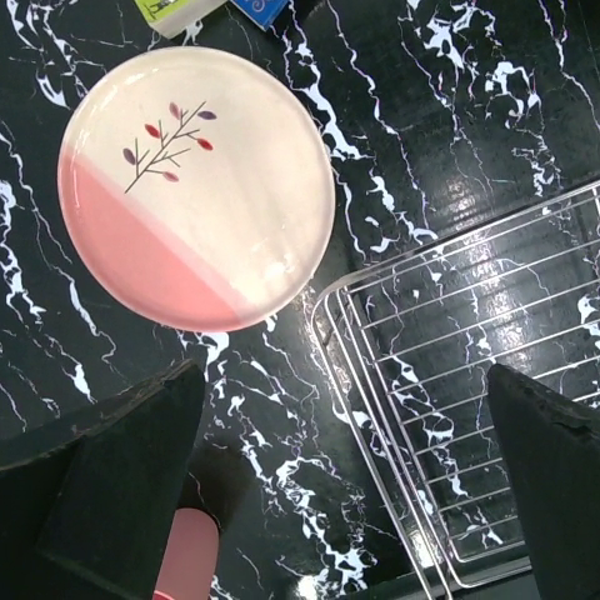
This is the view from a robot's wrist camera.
Operator: Which half of a mirrored copy of this photo contains the part of the pink-and-cream plate at pixel (195, 175), left or right?
Robot: right
Operator: To approach the pink-and-cream plate at pixel (195, 175), should a gripper at the image's centre head left or right in the picture?
Robot: left
